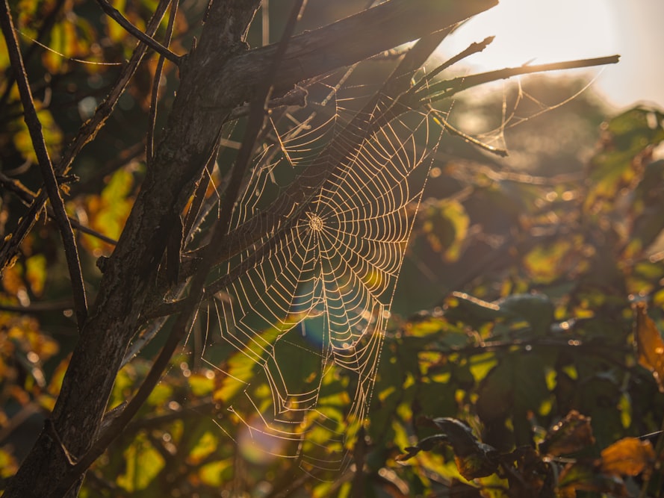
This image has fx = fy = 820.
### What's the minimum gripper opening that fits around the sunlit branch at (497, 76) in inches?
0.3 inches

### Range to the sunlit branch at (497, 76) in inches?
23.6 inches

